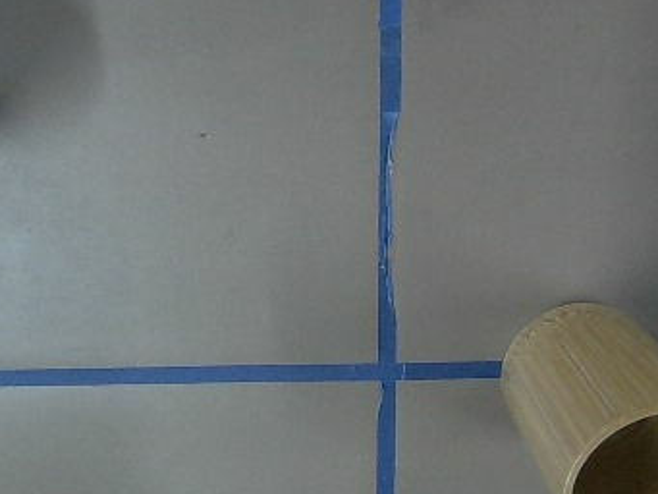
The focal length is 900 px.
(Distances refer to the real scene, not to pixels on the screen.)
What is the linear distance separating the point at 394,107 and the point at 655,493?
0.217 m

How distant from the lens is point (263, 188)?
0.455 metres

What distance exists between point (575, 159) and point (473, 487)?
186 millimetres

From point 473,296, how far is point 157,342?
0.169m

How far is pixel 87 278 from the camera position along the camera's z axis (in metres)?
0.466

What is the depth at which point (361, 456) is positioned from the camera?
49.3cm

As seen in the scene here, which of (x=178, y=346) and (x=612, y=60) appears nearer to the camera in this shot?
(x=612, y=60)

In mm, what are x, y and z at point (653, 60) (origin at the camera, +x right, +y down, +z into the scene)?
(152, -87, 442)

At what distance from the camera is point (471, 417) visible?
0.488m

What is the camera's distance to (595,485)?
42.9cm

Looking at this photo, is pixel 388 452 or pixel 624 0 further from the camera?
pixel 388 452

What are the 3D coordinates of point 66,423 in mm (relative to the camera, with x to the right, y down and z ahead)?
(-146, 98, 486)

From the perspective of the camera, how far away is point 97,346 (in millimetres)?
475

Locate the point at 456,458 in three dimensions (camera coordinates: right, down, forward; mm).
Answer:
(70, 117, 494)

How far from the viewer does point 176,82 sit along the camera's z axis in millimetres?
441

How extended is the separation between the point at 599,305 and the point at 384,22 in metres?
0.179

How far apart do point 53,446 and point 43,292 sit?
92mm

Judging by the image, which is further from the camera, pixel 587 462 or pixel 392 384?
pixel 392 384

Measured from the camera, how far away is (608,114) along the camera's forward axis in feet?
1.470

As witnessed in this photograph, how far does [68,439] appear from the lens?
489 mm
